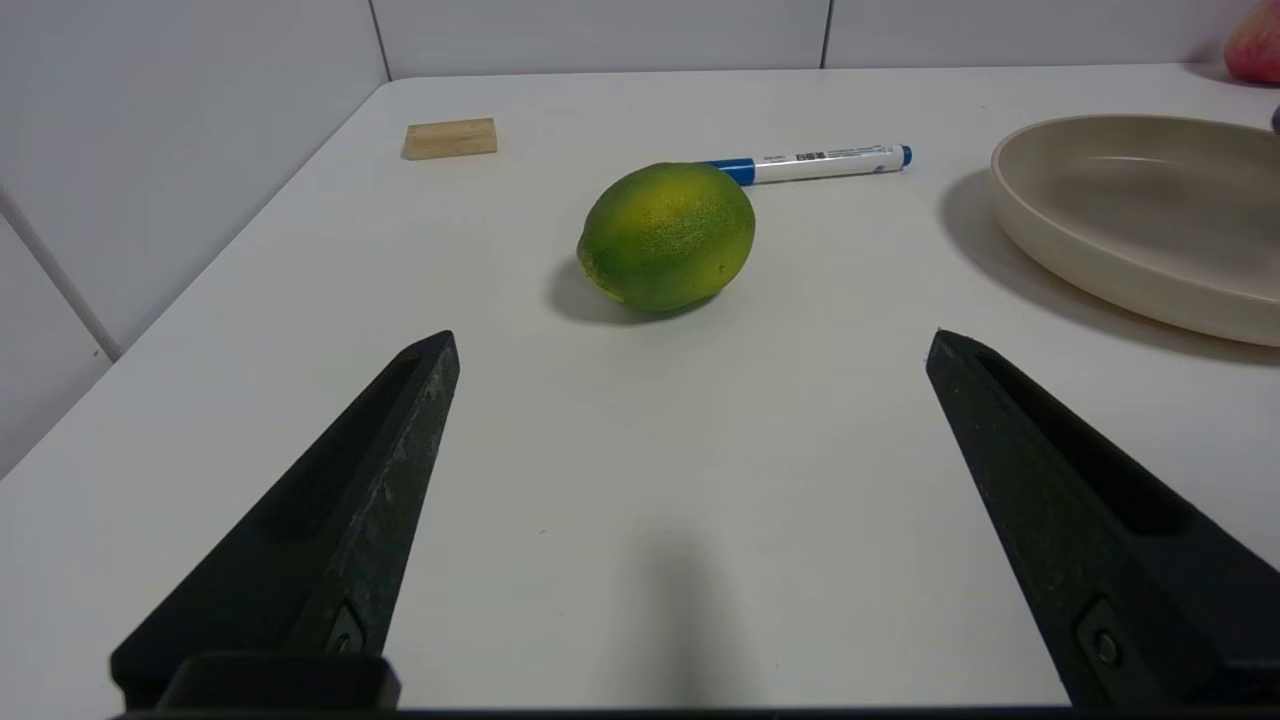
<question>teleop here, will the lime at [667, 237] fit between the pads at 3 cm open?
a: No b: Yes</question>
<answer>a</answer>
